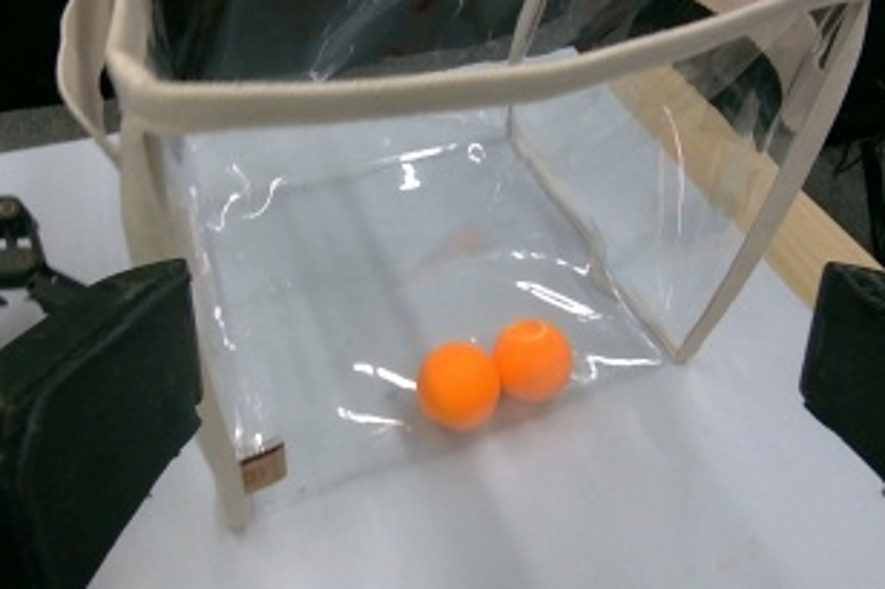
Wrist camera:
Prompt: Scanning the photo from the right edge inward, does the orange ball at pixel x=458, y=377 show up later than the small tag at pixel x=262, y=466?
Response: no

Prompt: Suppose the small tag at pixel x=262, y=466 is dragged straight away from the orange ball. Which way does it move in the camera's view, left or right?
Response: left

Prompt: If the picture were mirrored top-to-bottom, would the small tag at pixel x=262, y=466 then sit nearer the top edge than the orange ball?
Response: yes

